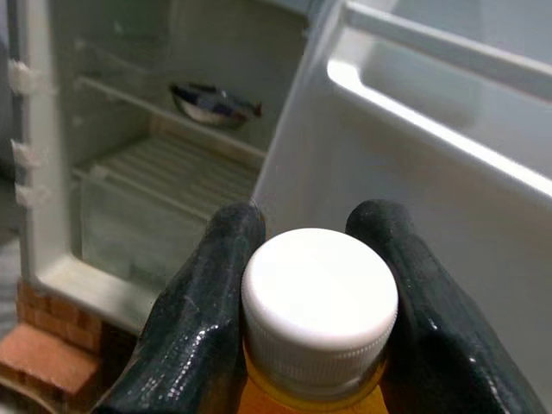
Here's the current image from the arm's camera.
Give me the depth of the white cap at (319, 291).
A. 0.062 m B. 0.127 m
A.
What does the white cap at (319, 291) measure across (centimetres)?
2.7 cm.
